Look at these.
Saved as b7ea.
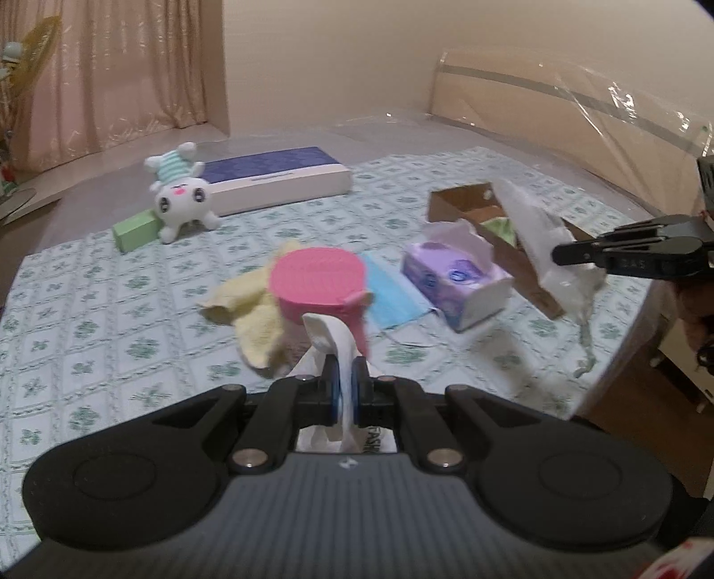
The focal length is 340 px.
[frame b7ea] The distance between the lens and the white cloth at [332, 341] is 13 centimetres.
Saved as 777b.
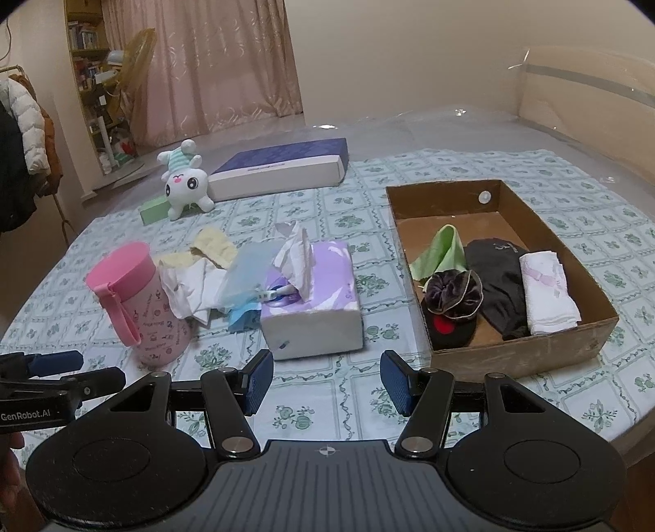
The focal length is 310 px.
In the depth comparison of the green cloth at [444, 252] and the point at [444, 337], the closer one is the point at [444, 337].
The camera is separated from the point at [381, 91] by 129 centimetres.
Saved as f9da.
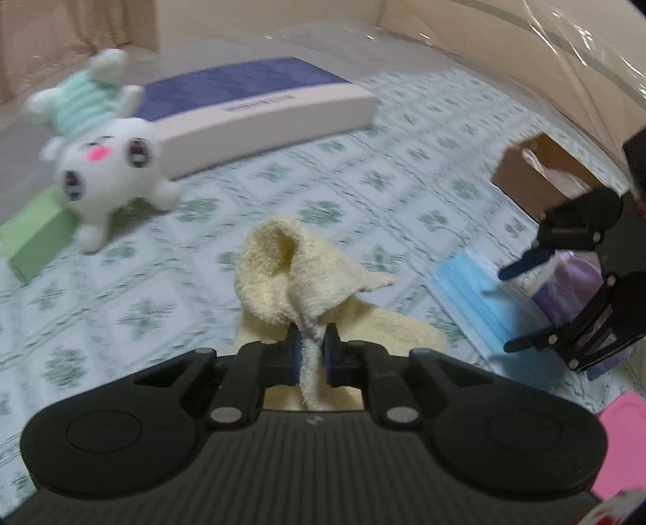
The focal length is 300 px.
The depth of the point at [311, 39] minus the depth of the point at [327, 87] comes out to 47 centimetres.
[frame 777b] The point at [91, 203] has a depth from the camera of 148 centimetres.
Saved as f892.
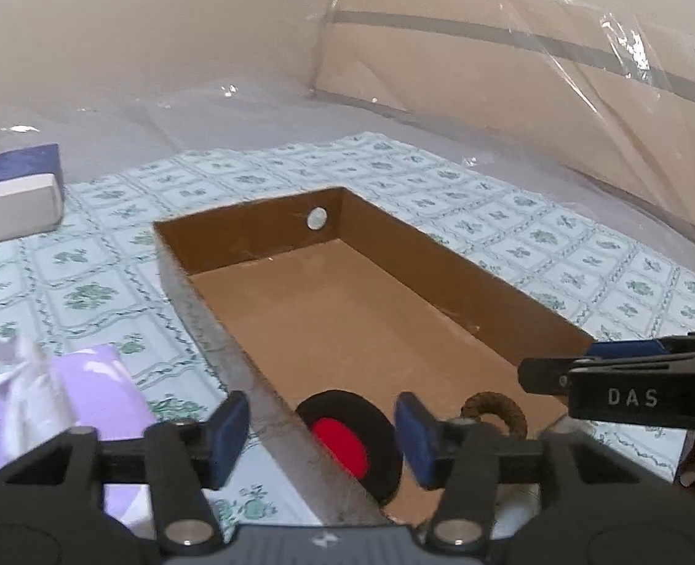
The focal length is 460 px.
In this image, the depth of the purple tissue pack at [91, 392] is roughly 21 centimetres.
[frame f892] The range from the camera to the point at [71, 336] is 34 centimetres.
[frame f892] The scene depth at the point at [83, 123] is 99 centimetres.
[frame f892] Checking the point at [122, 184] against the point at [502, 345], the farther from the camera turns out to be the point at [122, 184].
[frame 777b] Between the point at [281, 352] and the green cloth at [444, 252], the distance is 23 centimetres.
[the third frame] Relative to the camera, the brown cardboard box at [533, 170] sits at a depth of 33 centimetres.
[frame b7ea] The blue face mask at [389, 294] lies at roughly 49 centimetres from the camera.
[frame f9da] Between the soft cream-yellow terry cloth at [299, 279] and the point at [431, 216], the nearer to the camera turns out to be the soft cream-yellow terry cloth at [299, 279].
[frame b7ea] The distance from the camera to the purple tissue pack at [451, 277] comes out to 42 centimetres.
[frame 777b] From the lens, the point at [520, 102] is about 128 centimetres away.
